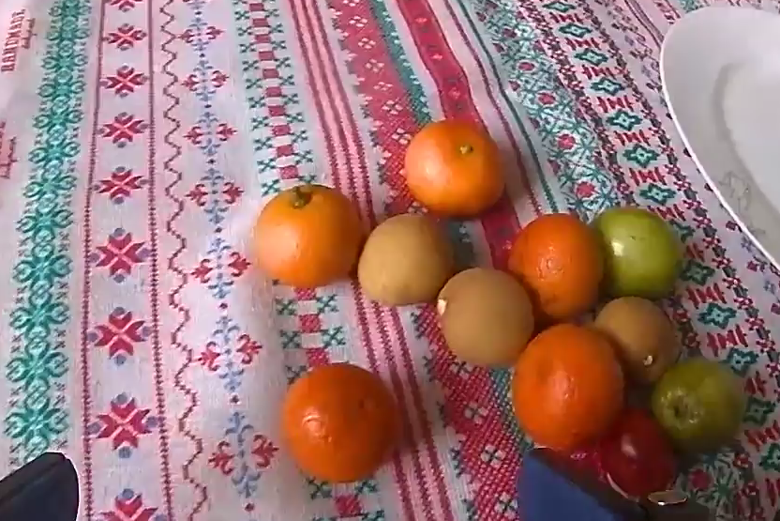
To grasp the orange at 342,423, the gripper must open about 1.1 inches.
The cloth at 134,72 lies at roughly 10.5 inches from the camera.
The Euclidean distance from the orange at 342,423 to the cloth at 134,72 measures 6.9 inches.
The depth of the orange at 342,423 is 6.5 inches.
